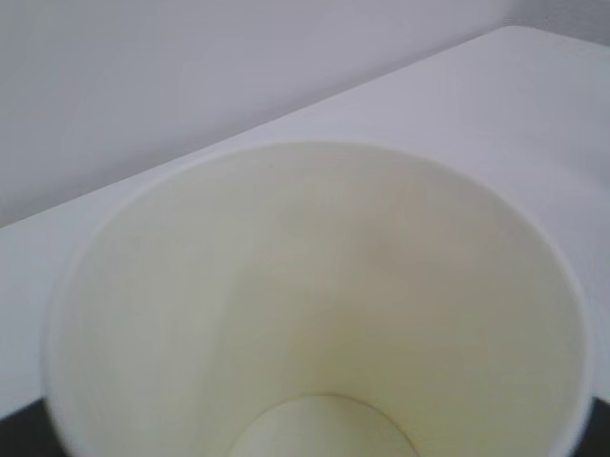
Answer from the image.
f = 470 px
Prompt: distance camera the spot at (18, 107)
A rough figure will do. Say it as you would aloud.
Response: Two hundred ninety-one millimetres.

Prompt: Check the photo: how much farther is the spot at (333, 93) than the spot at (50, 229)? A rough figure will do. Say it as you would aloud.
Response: Two hundred millimetres.

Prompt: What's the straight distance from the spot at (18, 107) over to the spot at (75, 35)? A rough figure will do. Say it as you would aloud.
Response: Fifty-six millimetres.

